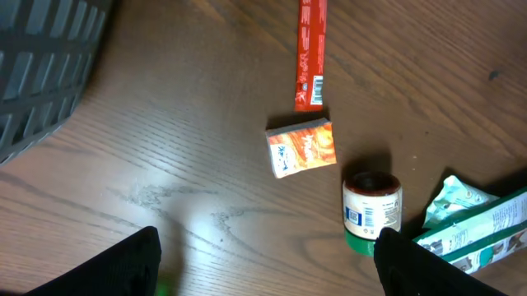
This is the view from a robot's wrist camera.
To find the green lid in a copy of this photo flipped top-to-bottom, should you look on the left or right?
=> Right
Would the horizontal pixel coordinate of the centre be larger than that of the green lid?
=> No
